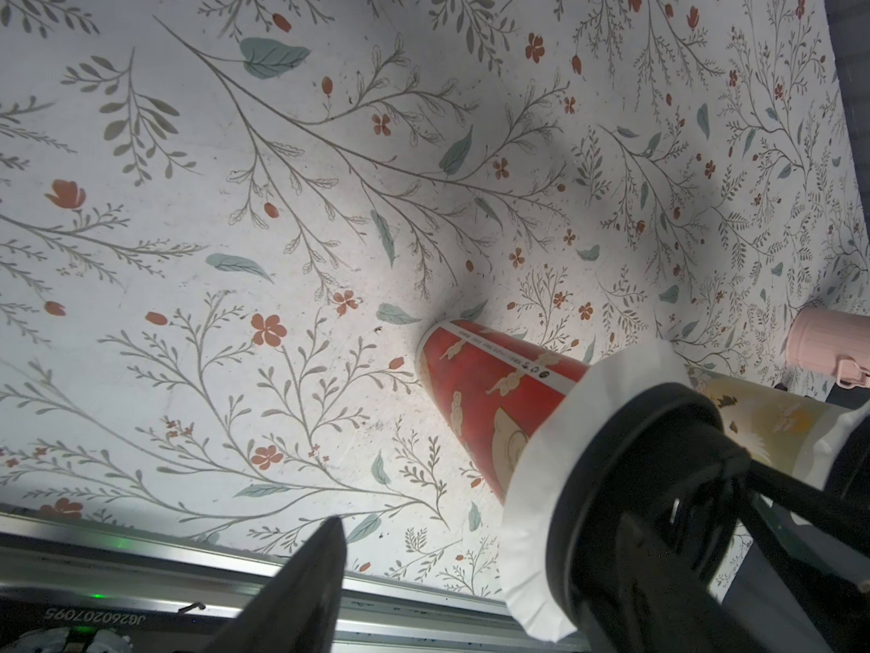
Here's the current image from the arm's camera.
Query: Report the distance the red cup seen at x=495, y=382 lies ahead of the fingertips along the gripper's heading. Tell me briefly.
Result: The red cup seen at x=495, y=382 is 3.5 inches ahead.
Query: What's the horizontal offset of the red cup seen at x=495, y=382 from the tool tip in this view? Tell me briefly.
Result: My estimate is 0.4 inches to the right.
